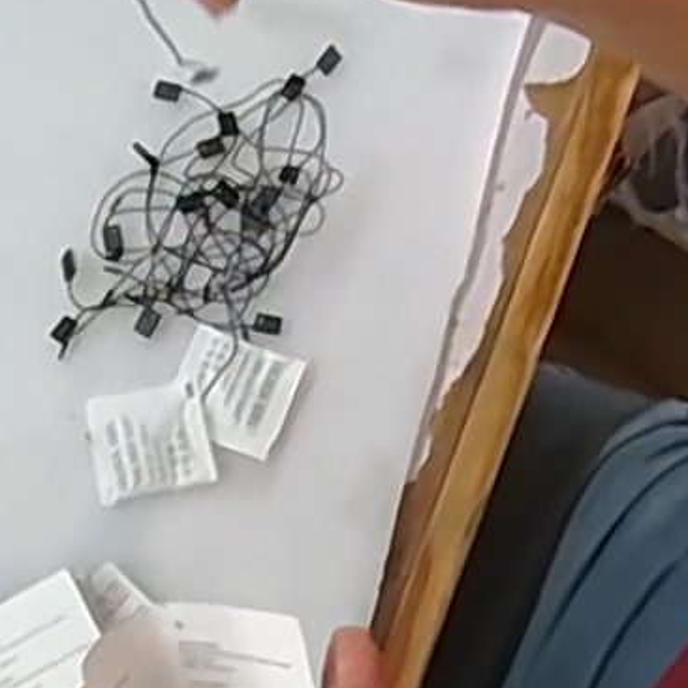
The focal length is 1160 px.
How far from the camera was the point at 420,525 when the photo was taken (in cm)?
42.4

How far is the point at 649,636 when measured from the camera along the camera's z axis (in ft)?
1.311

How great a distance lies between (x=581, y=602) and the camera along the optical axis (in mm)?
438

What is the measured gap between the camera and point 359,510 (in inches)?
16.40

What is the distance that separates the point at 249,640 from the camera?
29.3 cm

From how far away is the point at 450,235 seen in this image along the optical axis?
0.453 meters

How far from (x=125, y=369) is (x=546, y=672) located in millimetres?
189

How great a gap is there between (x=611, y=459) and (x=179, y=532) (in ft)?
0.634

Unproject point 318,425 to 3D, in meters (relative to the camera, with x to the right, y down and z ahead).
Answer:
(-0.009, 0.030, 0.424)

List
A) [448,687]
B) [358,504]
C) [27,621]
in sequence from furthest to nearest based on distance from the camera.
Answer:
[448,687]
[358,504]
[27,621]

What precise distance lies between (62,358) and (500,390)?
0.164m

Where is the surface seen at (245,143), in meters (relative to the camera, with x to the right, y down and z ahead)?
(-0.038, -0.077, 0.450)

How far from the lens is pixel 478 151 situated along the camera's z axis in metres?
0.458

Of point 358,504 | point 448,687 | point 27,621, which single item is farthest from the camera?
point 448,687

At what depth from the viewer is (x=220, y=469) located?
41.2 cm

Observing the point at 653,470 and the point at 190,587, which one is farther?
the point at 653,470

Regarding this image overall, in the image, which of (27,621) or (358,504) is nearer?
(27,621)

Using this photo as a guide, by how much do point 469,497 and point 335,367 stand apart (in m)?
0.068

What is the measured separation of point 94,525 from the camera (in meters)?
0.404

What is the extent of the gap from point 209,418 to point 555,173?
16.8 centimetres

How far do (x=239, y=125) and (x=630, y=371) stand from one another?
0.439m

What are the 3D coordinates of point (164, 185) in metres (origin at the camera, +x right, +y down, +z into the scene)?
(-0.069, -0.061, 0.443)
